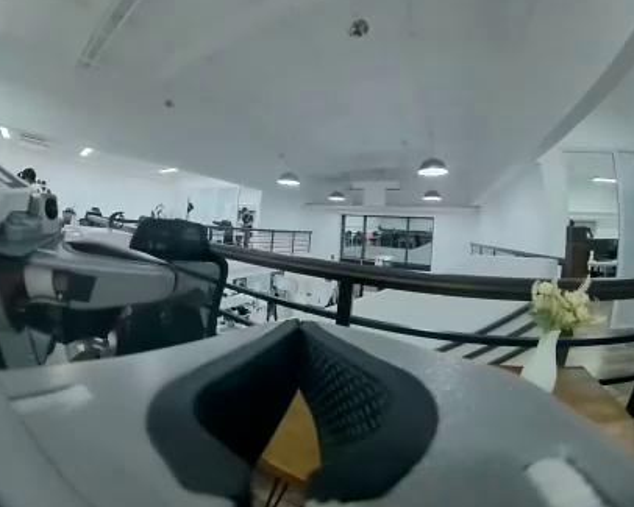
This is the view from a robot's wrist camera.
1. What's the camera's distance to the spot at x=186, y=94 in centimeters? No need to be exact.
about 293 cm
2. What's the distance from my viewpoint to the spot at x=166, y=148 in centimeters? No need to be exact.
about 360 cm
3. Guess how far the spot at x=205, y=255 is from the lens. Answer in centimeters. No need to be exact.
about 102 cm
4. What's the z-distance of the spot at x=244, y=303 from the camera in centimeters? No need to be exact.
about 584 cm
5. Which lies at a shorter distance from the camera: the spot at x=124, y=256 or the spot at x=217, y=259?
the spot at x=124, y=256
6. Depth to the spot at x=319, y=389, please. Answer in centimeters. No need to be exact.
about 10 cm
